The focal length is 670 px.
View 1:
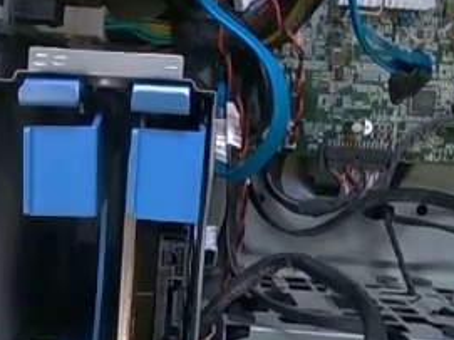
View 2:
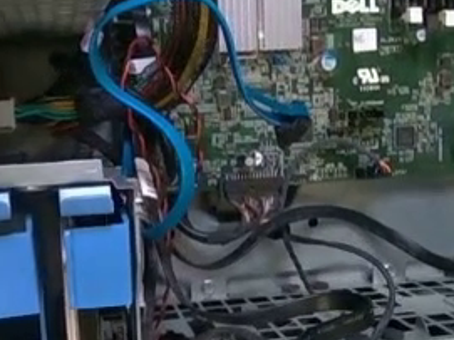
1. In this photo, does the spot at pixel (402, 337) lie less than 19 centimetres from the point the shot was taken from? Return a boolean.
False
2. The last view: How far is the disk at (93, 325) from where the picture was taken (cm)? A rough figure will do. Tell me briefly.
Close to 21 centimetres.
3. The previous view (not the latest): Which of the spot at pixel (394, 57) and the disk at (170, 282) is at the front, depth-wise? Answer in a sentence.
It's the disk at (170, 282).
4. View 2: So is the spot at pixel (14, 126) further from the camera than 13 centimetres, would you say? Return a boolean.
True
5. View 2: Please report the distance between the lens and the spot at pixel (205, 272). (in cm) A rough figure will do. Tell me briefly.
Depth: 37 centimetres.
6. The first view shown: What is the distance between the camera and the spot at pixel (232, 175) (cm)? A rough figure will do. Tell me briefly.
About 25 centimetres from the camera.
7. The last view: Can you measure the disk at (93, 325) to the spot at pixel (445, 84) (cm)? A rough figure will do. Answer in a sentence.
That's roughly 25 centimetres.
